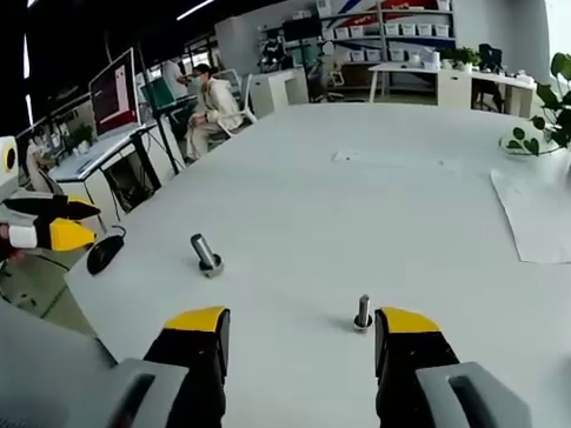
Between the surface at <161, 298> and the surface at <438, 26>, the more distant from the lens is the surface at <438, 26>.
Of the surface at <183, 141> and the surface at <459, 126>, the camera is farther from the surface at <183, 141>.
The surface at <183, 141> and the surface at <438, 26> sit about 5.5 m from each other.
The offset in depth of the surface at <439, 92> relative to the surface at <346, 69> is -2.6 m.
